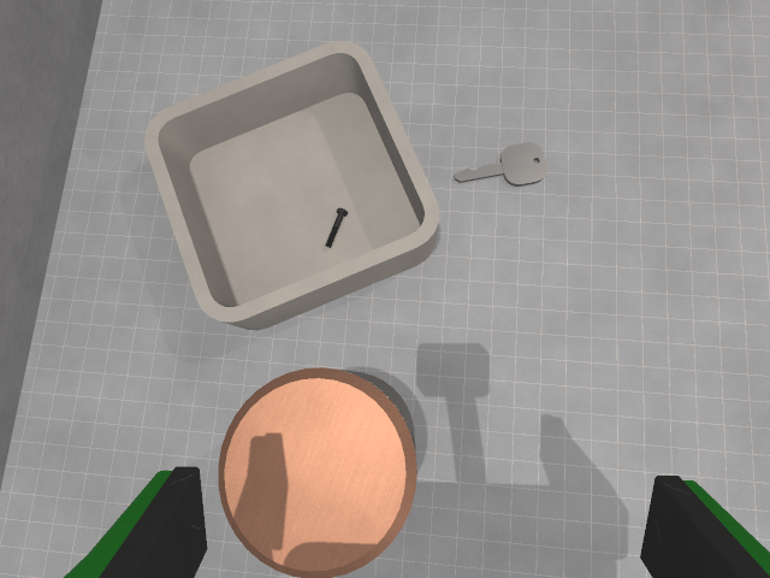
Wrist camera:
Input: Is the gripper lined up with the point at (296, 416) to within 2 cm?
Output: nope
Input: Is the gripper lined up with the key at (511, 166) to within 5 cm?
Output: nope
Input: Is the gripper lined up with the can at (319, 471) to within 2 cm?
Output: nope
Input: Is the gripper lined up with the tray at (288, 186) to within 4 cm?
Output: nope
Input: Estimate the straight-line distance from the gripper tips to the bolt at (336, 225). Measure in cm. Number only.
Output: 20.7
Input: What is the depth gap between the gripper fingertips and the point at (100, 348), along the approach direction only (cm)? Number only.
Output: 17.9
